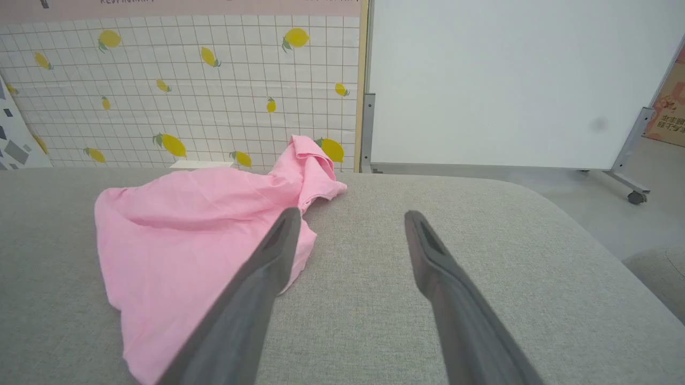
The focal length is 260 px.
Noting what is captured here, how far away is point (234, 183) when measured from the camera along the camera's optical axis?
0.308 metres

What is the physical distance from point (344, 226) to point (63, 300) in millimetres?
279

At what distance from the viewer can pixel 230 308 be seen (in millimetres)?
63

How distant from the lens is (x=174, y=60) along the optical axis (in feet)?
2.668

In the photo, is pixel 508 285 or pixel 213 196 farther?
pixel 213 196

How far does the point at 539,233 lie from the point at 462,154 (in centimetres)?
87.9

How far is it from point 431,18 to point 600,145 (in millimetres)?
933

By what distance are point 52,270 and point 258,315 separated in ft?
1.086

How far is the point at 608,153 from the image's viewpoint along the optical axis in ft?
3.683

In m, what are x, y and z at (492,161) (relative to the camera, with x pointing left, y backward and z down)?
(-0.667, -1.163, -0.137)

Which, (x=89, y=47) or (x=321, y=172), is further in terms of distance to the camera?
(x=89, y=47)

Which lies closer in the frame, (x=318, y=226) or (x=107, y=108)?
(x=318, y=226)

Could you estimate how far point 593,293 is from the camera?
0.846 ft

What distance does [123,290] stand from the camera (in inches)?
8.84

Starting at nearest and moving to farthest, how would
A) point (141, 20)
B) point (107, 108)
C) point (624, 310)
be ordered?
1. point (624, 310)
2. point (141, 20)
3. point (107, 108)

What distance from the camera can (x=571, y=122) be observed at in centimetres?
106.0

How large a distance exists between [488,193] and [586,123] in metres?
1.044

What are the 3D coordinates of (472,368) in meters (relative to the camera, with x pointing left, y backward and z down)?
(-0.028, -0.056, 0.038)

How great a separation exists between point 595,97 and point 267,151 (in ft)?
4.270

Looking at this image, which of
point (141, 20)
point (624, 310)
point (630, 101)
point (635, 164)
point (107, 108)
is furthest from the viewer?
point (635, 164)

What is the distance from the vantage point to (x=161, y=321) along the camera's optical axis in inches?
8.07

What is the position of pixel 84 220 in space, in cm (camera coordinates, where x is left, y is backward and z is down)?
(32.4, -31.9, 3.6)

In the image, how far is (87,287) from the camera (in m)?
0.236
